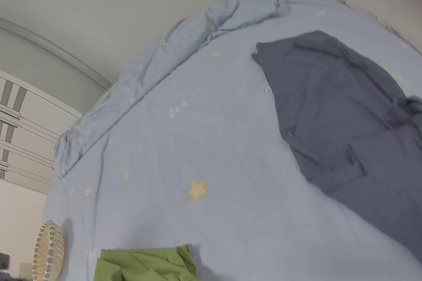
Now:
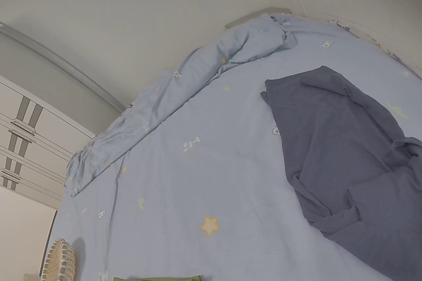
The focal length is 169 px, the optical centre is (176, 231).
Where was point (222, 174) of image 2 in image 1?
[210, 135]
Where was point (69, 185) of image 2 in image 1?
[57, 167]
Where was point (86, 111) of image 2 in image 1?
[72, 90]
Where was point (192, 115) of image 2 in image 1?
[179, 82]
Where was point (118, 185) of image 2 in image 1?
[104, 160]
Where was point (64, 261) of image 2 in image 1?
[52, 243]
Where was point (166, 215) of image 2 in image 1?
[151, 183]
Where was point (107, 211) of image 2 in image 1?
[93, 187]
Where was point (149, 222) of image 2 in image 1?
[134, 193]
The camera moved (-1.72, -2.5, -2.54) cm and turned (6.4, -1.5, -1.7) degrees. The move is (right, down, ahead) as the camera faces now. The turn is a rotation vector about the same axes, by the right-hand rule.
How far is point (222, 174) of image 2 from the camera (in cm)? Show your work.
Match in image 1: (210, 135)
Lens distortion: too large to triangulate
Estimated depth ≈ 31.1 cm
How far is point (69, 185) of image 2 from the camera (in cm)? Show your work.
Match in image 1: (57, 167)
Lens distortion: too large to triangulate
Estimated depth ≈ 99.8 cm
